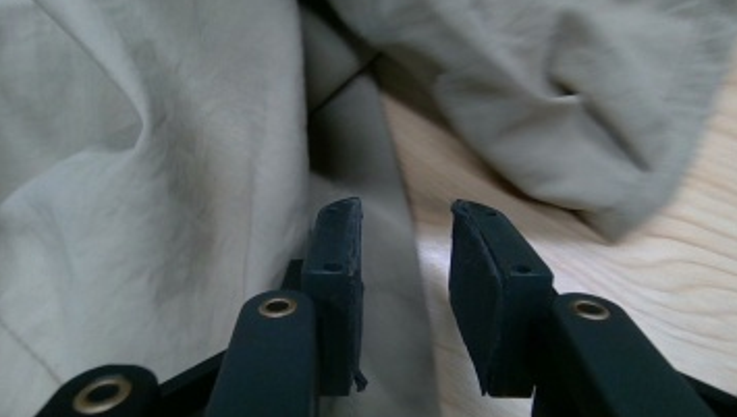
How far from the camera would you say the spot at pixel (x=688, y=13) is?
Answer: 16.3 centimeters.
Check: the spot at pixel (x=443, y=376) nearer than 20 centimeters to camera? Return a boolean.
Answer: True
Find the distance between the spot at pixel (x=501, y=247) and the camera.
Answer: 8.2 centimeters.
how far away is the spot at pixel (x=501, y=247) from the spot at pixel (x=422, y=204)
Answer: 5.5 centimeters.
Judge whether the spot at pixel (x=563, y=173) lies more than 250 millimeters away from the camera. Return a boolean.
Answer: False
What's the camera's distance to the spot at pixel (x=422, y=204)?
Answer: 13.6 centimeters.
